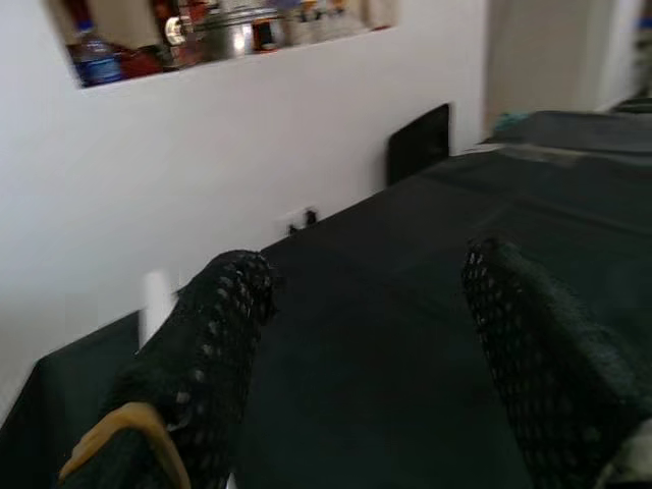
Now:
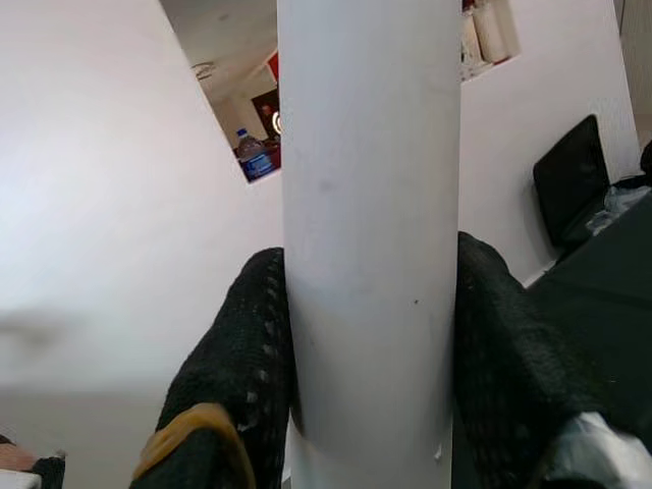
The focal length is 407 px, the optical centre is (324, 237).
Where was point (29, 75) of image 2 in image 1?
out of view
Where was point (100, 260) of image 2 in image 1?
out of view
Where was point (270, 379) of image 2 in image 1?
on the gripper
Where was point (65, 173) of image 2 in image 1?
out of view
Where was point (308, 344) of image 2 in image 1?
moved
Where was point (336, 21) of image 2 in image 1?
out of view
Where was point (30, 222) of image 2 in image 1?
out of view
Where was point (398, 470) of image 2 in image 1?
out of view
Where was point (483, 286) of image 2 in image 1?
on the gripper
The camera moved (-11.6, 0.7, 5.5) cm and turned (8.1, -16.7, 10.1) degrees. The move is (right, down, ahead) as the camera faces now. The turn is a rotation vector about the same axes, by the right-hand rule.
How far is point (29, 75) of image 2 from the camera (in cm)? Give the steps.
Match in image 1: out of view, so can't triangulate
Depth ~ 77.9 cm
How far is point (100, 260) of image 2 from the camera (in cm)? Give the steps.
Match in image 1: out of view, so can't triangulate
Depth ~ 82.8 cm
